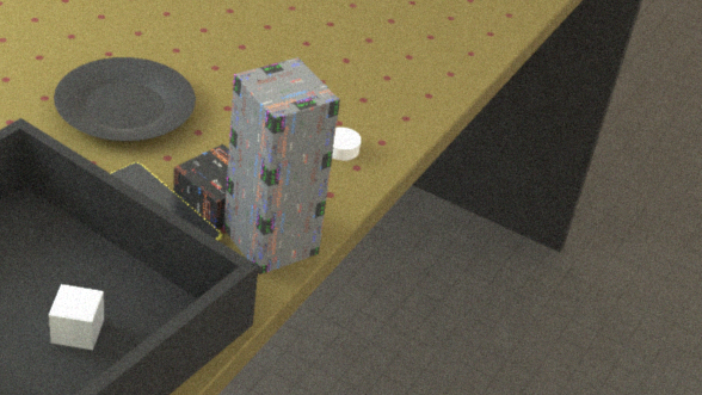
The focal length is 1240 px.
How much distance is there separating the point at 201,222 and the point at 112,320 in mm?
151

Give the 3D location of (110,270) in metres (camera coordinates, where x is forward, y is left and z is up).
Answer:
(1.149, 0.225, -0.068)

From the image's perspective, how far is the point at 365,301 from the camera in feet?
7.176

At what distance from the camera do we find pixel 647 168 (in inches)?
101.53

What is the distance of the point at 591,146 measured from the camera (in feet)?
7.169

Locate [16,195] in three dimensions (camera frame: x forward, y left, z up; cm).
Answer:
(121.2, 33.1, 0.2)

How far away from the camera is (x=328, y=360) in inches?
81.47

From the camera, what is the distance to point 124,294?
112.7 cm

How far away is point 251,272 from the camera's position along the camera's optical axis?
106.8 centimetres

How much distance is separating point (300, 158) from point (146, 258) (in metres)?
0.181

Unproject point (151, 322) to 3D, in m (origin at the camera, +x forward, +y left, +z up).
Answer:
(1.104, 0.180, -0.113)

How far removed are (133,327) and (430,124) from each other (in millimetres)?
450

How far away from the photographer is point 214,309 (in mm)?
1042

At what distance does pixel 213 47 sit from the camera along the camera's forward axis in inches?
57.18

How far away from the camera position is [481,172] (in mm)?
2342
